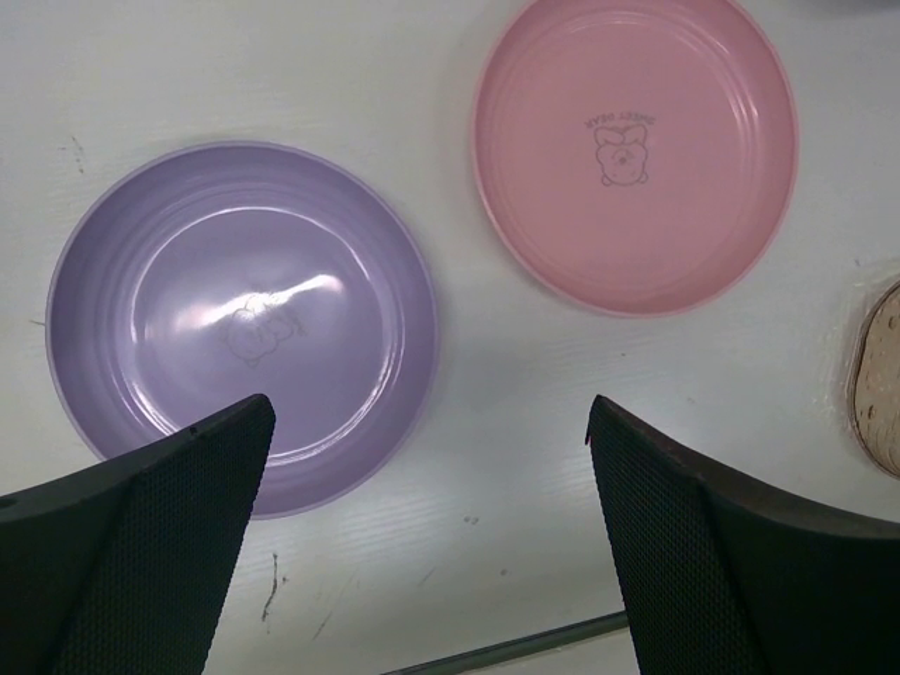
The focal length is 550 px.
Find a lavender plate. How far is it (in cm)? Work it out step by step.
Pixel: (239, 270)
Endpoints: (64, 252), (428, 390)
Size in pixels = √((428 − 64)² + (390 − 252)²) = 389 px
Physical size ≈ 19.8 cm
Distance from the camera = focal length × physical size ÷ size in pixels = 550 × 19.8 ÷ 389 = 28.0 cm
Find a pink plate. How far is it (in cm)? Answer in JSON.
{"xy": [636, 127], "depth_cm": 33.5}
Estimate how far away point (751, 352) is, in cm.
35.6
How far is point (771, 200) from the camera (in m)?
0.348
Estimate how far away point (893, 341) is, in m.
0.370
